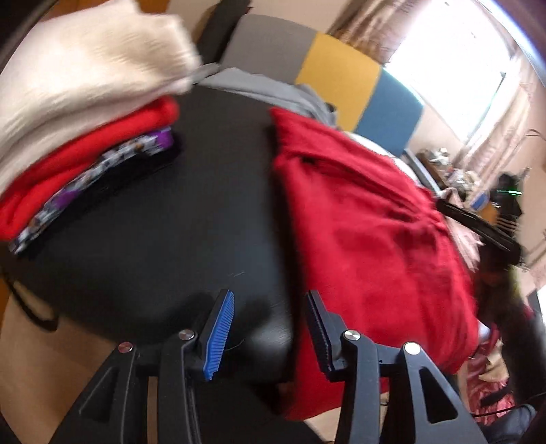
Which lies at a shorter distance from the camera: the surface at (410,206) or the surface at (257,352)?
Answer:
The surface at (257,352).
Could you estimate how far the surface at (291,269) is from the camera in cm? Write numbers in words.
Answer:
Nineteen centimetres.
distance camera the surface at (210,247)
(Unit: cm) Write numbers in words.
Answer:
Seventeen centimetres.
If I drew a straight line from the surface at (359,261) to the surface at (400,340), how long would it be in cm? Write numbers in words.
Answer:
Ten centimetres.
